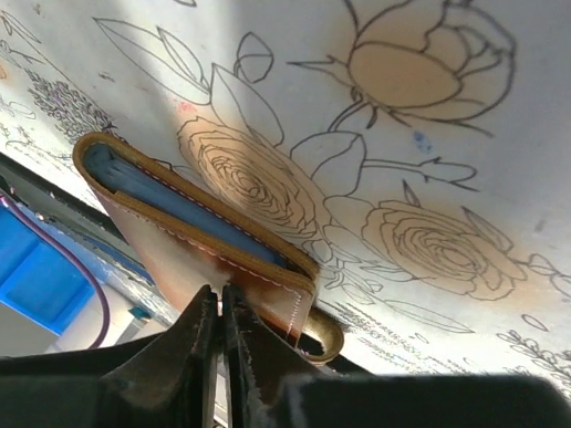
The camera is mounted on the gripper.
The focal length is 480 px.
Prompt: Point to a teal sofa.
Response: I can't see the teal sofa here.

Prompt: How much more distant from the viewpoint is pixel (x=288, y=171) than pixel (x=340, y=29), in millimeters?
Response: Approximately 35 millimeters.

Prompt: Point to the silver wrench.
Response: I can't tell, because I don't see any silver wrench.

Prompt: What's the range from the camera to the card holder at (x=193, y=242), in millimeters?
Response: Approximately 124 millimeters.

